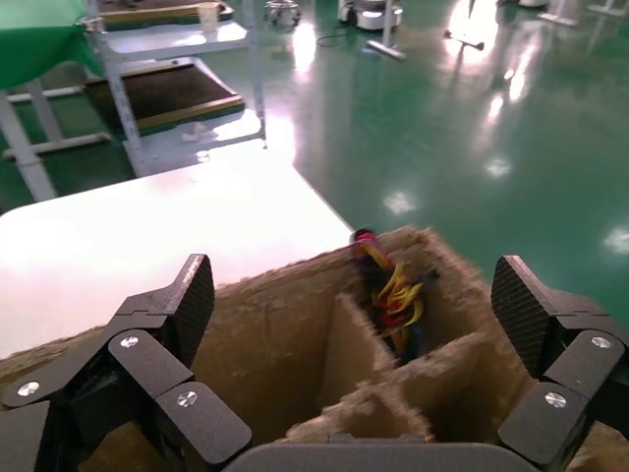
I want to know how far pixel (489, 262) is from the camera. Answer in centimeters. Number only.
176
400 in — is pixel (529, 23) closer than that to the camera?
yes
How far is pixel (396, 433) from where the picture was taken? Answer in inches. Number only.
11
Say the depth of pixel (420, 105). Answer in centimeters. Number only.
293
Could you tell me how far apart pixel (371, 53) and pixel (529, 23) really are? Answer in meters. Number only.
2.11
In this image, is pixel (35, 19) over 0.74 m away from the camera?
yes
